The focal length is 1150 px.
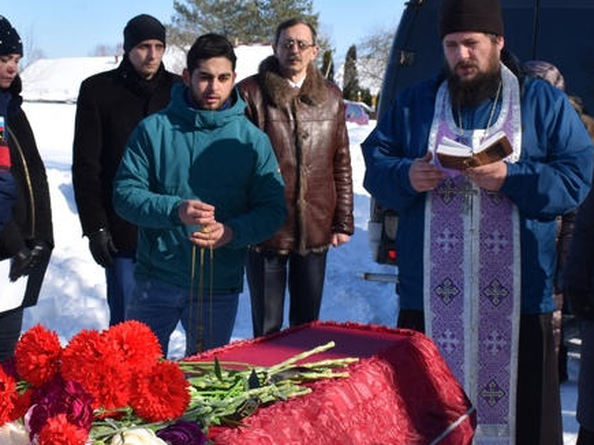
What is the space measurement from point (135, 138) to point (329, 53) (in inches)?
1875

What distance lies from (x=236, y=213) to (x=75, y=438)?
257cm

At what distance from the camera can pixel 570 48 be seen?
22.5 ft

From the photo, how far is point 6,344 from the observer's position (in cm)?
505

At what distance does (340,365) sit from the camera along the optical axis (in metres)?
3.37

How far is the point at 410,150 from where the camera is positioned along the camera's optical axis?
4.30 meters

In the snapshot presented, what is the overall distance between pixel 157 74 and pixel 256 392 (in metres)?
3.43

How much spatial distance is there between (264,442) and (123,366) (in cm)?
42

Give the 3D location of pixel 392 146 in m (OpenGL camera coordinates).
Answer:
(0.36, 0.29, -4.36)

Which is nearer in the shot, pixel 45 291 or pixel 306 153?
pixel 306 153

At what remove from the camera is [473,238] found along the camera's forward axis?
4185 mm

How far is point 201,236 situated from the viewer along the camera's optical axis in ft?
14.5

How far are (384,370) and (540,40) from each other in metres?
3.96

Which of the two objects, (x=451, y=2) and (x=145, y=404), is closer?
(x=145, y=404)

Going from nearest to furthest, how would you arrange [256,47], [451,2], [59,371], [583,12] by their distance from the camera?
[59,371], [451,2], [583,12], [256,47]

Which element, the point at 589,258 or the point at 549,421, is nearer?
the point at 549,421

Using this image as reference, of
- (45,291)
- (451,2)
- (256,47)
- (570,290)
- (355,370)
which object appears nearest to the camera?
(355,370)

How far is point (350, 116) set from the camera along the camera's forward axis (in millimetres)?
32804

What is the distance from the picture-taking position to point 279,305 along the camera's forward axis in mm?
6070

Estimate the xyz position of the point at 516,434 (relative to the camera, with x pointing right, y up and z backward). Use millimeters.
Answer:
(818, -790, -4306)

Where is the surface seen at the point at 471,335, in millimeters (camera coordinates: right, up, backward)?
(635, -409, -4198)

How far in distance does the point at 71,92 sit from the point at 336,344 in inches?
2533

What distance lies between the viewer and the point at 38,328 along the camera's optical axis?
8.55 ft
